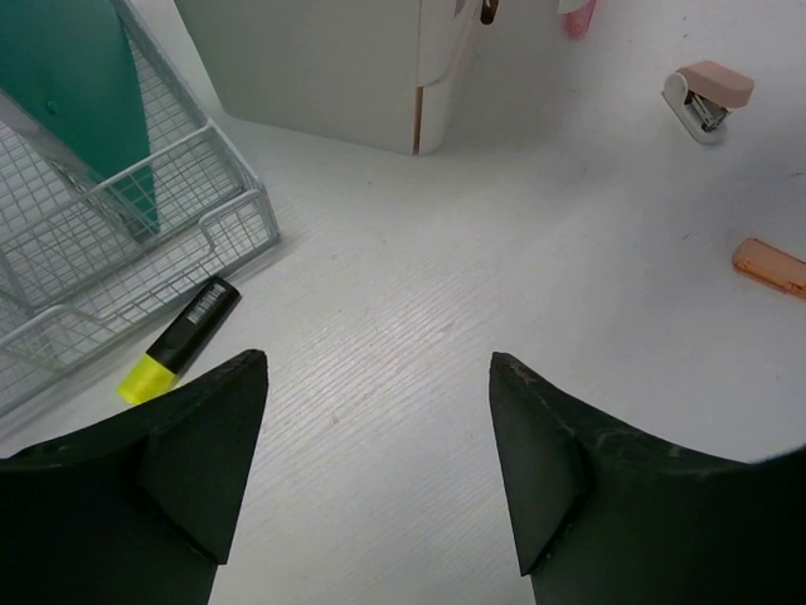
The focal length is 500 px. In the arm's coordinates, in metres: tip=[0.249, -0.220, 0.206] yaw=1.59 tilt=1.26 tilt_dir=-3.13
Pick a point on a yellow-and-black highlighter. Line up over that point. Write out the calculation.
Yellow-and-black highlighter: pixel (176, 340)
Going straight down, the gripper lands at: (381, 438)
Gap right in the picture: about -0.144 m
Gap up in the picture: about 0.064 m
Picture right, in the arm's axes = (cos(yaw), sin(yaw)) = (cos(1.59), sin(1.59)) = (-0.019, 1.000)
Picture up, in the arm's axes = (-sin(yaw), cos(yaw)) = (-1.000, -0.019)
Move = gap right * picture right + gap up * picture up = -0.144 * (-0.019, 1.000) + 0.064 * (-1.000, -0.019) = (-0.061, -0.145) m
Target = tip + move = (0.249, -0.220) + (-0.061, -0.145) = (0.188, -0.365) m
Length of the move = sqrt((-0.061)^2 + (-0.145)^2) = 0.157 m
Lined up before moving (within 0.02 m)? 0.157 >= 0.02, so no
